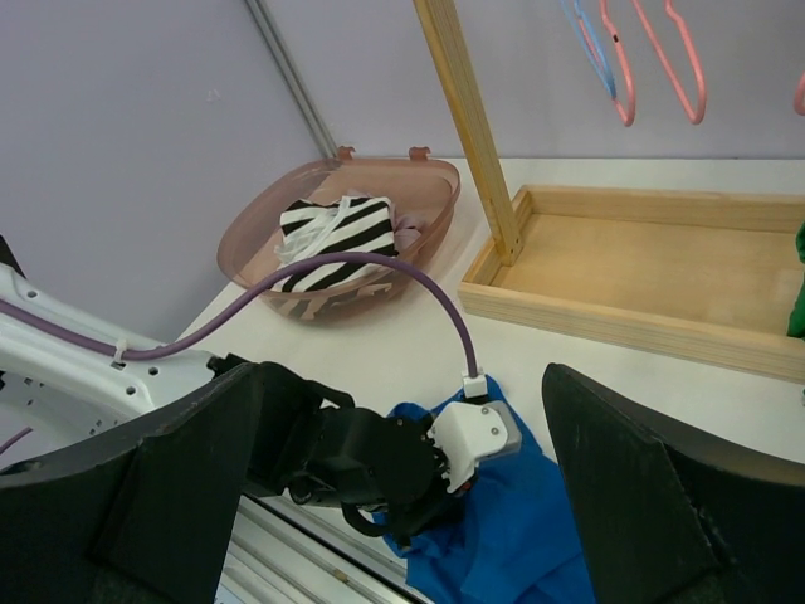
Q: Give me the fingertip distance to the blue fabric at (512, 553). A rough figure will do. Tell me briefly.
A: I estimate 0.36 m.
